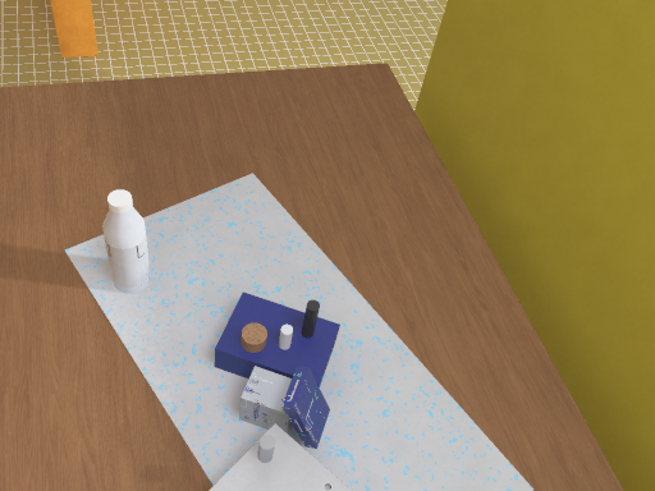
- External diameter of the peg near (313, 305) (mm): 17 mm
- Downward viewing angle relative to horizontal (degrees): 50 degrees
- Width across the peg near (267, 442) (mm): 18 mm
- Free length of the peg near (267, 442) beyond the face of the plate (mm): 40 mm
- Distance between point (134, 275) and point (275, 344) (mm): 227 mm
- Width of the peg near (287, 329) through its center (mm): 16 mm
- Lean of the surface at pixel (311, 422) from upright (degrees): 25 degrees
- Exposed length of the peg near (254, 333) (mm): 21 mm
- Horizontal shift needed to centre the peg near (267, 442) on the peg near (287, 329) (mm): 155 mm
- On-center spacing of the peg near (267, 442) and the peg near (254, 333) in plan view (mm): 157 mm
